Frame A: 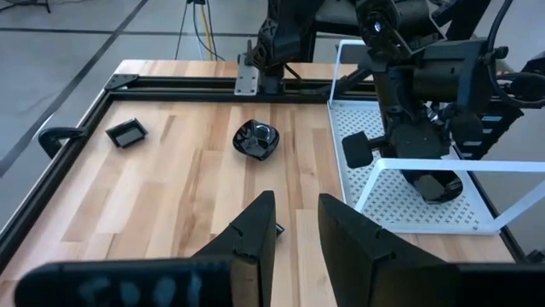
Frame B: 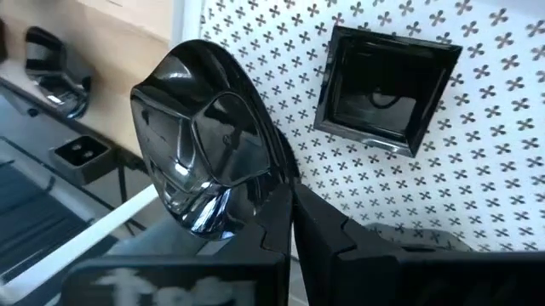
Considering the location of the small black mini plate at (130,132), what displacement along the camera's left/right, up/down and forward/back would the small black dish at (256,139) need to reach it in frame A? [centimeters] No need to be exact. Left 25 cm, up 2 cm, forward 2 cm
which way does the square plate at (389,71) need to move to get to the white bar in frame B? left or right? Left
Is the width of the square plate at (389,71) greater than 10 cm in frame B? Nope
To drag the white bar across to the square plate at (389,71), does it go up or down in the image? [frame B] Up
